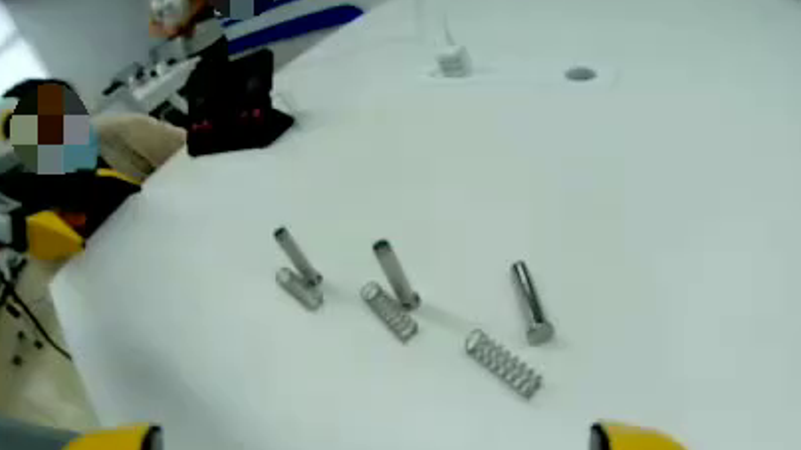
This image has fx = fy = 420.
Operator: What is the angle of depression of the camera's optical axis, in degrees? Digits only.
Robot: 39
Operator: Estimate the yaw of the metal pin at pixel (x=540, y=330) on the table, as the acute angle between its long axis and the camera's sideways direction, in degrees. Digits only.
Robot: 89
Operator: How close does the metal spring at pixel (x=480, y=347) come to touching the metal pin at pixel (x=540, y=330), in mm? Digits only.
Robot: 11
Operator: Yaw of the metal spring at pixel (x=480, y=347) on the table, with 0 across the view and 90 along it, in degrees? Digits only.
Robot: 50
